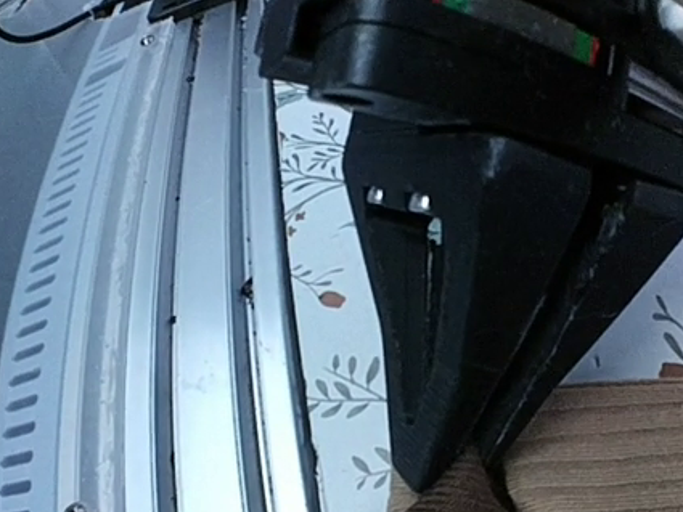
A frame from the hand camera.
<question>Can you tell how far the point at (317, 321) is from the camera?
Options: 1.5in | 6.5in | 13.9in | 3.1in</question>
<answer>6.5in</answer>
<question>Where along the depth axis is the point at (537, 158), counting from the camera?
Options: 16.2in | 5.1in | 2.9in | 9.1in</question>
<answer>2.9in</answer>
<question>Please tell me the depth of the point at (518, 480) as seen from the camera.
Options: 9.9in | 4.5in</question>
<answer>4.5in</answer>
